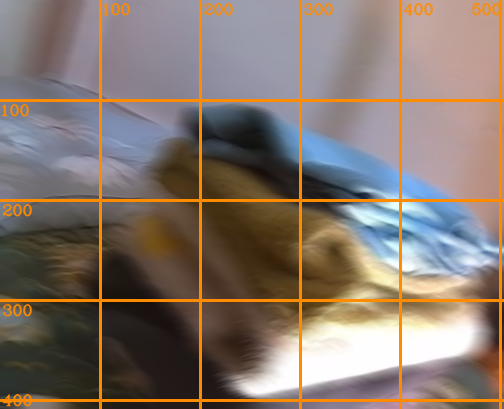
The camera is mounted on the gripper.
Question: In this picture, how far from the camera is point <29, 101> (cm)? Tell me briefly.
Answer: Its depth is about 118.5 centimeters.

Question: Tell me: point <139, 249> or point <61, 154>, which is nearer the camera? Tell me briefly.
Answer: Should be point <139, 249>.

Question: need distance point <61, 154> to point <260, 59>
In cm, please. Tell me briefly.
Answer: I get 182.5 centimeters.

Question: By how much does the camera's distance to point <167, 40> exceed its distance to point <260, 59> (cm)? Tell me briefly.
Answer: Point <167, 40> is farther by 41.3 centimeters.

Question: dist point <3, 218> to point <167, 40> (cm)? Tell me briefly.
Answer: 261.3 centimeters or so.

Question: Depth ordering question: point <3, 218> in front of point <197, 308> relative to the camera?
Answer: No.

